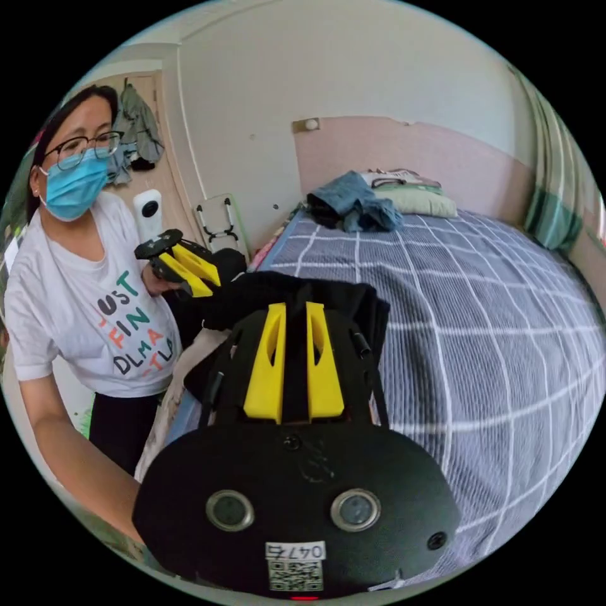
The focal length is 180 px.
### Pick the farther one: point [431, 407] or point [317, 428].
point [431, 407]

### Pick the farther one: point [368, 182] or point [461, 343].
point [368, 182]

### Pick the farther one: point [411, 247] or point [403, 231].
point [403, 231]

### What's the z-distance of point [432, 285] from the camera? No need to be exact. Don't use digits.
thirty-nine centimetres

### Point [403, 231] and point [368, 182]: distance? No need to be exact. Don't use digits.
thirty-nine centimetres

